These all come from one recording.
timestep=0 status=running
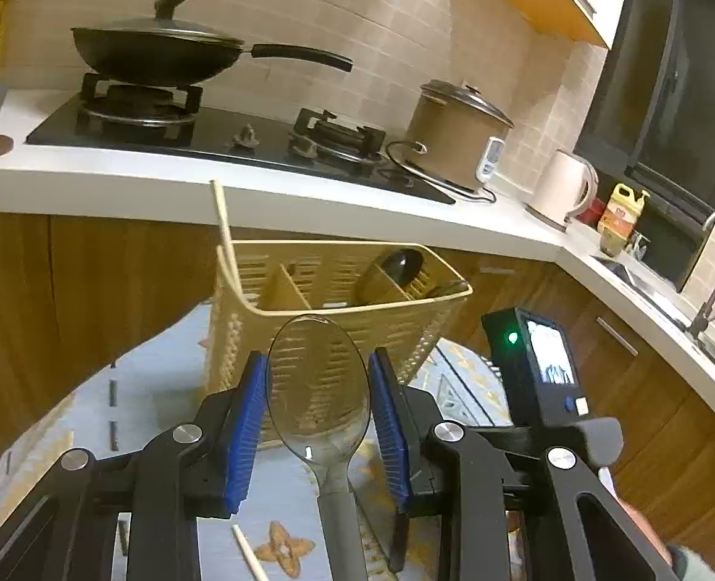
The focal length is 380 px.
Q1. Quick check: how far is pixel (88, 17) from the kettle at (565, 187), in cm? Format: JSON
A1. {"result_cm": 137.7}

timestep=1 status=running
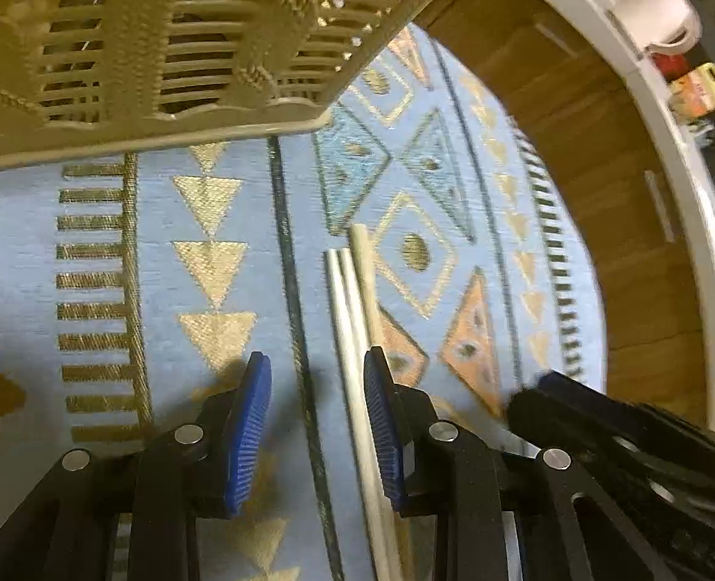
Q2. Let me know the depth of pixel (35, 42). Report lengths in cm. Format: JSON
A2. {"result_cm": 5.1}

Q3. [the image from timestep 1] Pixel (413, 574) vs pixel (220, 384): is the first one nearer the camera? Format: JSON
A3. {"result": false}

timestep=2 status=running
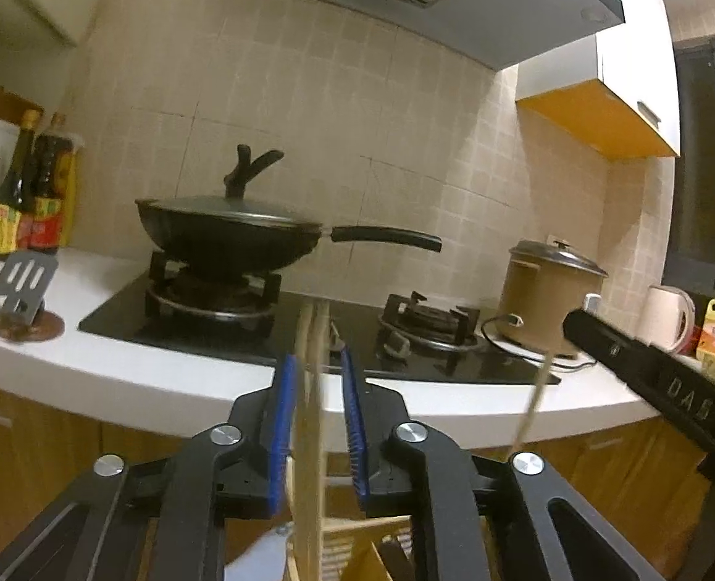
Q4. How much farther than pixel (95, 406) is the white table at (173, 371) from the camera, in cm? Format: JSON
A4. {"result_cm": 5.4}

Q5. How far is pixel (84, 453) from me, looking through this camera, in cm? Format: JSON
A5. {"result_cm": 28.9}

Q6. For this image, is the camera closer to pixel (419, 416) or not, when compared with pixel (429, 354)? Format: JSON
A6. {"result": true}

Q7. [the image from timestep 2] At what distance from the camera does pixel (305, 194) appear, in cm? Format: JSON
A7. {"result_cm": 88.3}

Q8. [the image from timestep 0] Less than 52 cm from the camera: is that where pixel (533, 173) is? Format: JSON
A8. {"result": false}

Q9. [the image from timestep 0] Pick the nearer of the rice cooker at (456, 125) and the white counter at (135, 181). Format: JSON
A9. {"result": "white counter"}

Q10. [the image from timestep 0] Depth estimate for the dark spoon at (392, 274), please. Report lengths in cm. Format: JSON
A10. {"result_cm": 31.2}

